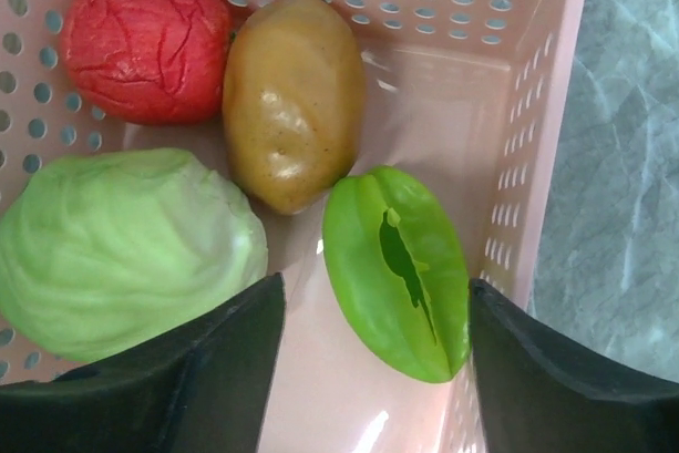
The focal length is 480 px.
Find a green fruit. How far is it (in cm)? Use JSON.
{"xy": [401, 273], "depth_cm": 19.1}
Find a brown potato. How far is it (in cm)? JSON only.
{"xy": [294, 101], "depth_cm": 18.0}
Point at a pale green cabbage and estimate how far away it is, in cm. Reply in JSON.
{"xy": [113, 250], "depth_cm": 15.7}
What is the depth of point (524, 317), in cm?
10.7
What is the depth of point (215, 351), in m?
0.094
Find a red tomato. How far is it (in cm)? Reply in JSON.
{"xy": [146, 44], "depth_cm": 18.3}
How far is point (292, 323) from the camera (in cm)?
24.3
